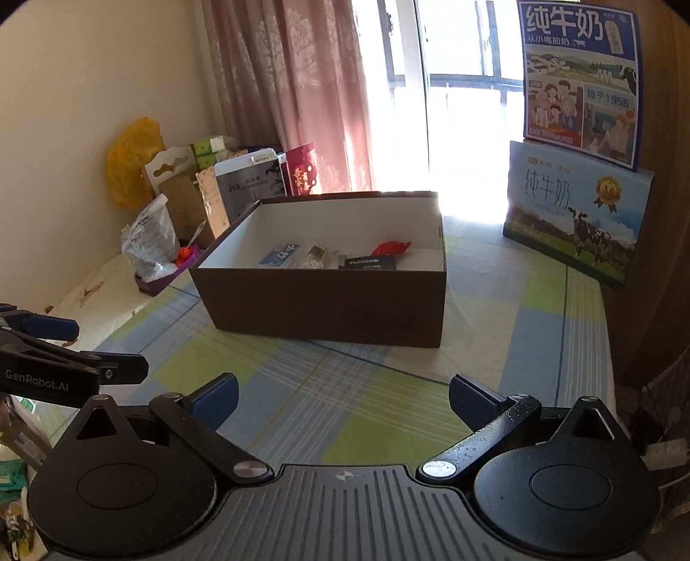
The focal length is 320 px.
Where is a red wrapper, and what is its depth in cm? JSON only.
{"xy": [390, 248], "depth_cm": 55.1}
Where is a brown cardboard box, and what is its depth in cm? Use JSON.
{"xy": [327, 306], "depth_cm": 39.4}
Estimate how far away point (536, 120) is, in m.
0.435
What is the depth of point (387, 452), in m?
0.301
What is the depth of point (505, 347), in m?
0.382
